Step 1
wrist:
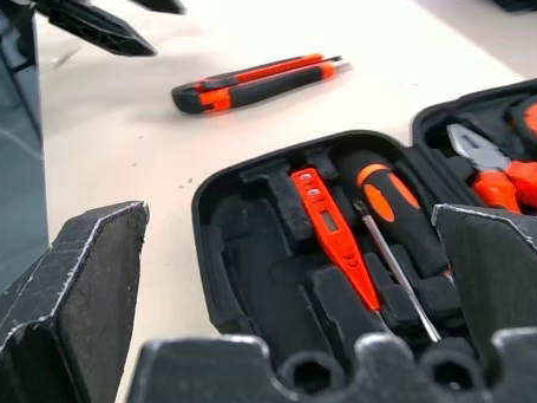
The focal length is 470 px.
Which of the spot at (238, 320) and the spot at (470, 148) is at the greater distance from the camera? the spot at (470, 148)
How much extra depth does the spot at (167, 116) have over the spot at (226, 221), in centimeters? ~9.8 cm
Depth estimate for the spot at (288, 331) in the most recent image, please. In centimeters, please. ~23.8 cm
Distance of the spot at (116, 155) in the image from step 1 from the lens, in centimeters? ~35.7 cm
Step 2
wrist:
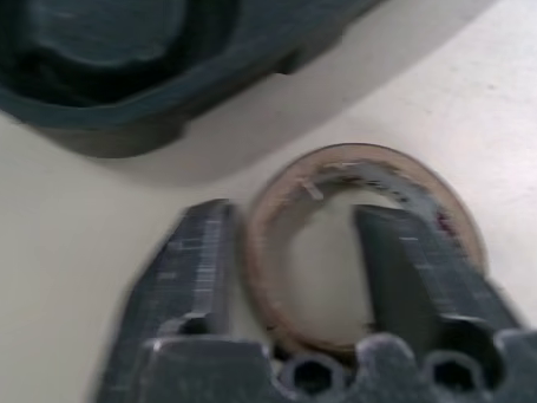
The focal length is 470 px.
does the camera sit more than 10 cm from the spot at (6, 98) no
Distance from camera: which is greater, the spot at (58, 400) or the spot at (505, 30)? the spot at (505, 30)
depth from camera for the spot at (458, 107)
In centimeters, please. ~12.0 cm
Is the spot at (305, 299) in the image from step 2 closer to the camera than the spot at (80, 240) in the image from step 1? no
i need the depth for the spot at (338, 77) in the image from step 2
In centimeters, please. ~11.9 cm
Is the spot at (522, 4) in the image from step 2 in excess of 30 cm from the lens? no
